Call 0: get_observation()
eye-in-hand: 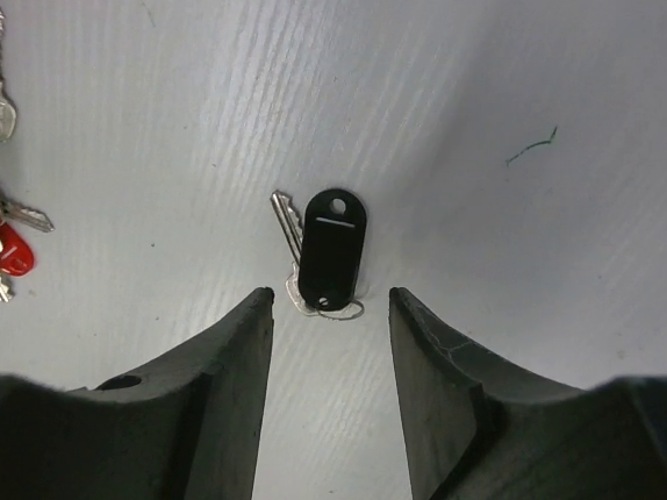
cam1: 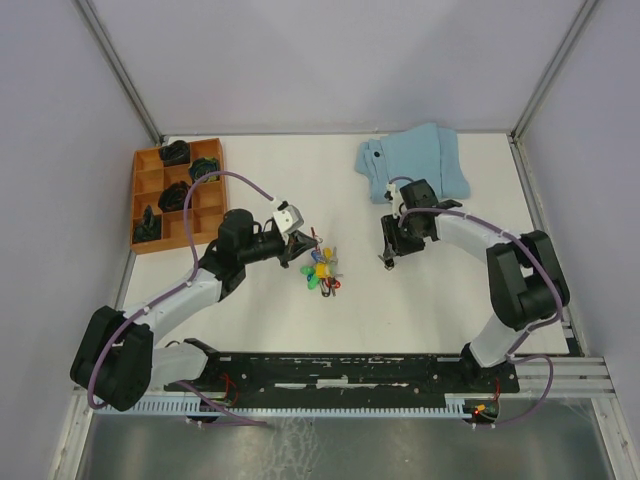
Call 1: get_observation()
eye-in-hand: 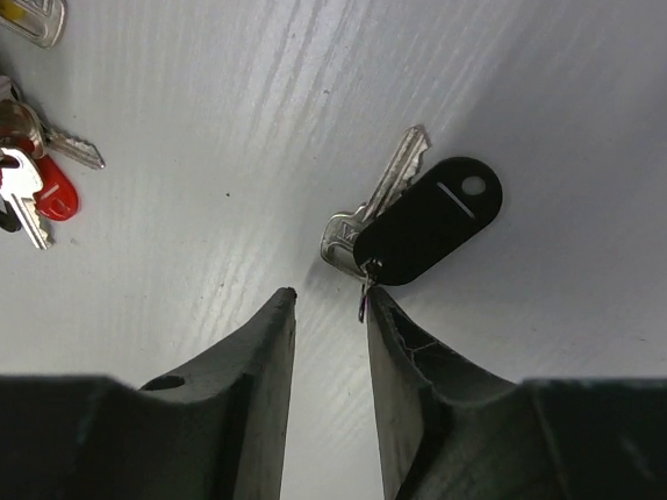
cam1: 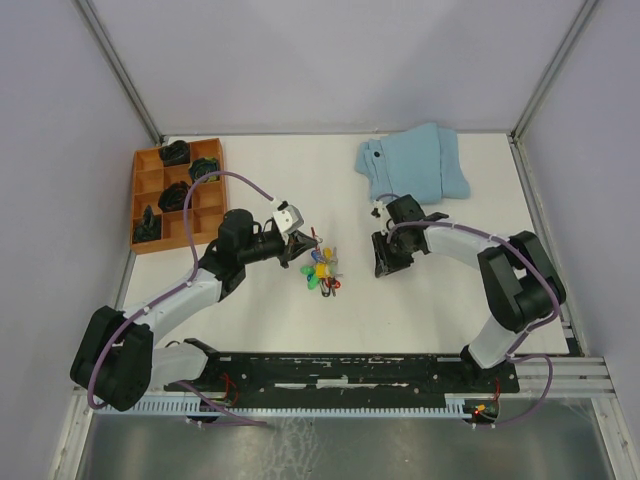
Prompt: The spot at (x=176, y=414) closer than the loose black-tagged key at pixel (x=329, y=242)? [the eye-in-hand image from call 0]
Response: yes

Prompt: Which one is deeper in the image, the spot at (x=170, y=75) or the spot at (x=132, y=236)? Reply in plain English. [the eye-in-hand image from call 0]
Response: The spot at (x=132, y=236).

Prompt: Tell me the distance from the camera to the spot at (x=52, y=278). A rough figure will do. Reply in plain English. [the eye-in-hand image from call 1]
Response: Somewhere near 207 mm.

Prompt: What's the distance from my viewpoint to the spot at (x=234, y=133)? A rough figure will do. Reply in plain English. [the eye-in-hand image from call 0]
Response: 155 mm, roughly.

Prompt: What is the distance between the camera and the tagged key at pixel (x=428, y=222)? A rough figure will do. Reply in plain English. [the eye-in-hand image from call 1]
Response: I'd estimate 127 mm.

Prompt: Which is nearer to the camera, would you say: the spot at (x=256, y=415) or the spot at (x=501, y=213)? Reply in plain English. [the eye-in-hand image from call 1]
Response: The nearer one is the spot at (x=256, y=415).

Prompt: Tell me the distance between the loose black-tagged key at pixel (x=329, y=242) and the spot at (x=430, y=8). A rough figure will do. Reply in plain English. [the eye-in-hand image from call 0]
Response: Roughly 80 mm in a straight line.

